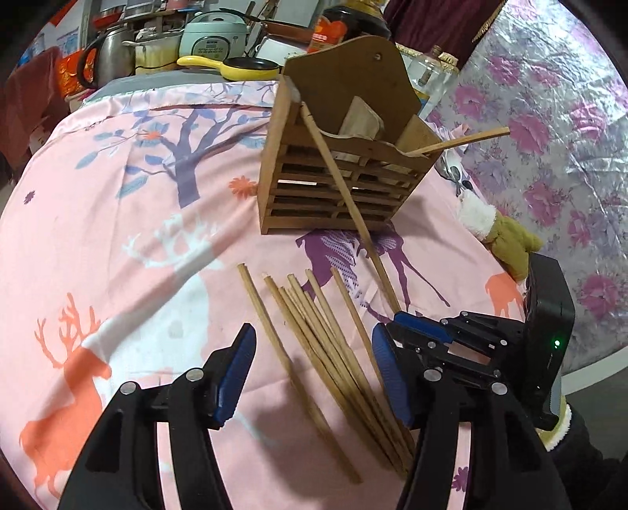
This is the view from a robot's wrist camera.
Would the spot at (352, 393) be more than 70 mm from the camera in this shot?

Yep

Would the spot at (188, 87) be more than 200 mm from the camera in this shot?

Yep

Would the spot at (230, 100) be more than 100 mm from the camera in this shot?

Yep

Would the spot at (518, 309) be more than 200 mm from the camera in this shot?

Yep

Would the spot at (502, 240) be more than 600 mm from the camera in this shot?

Nope

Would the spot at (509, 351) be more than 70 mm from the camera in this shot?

Yep

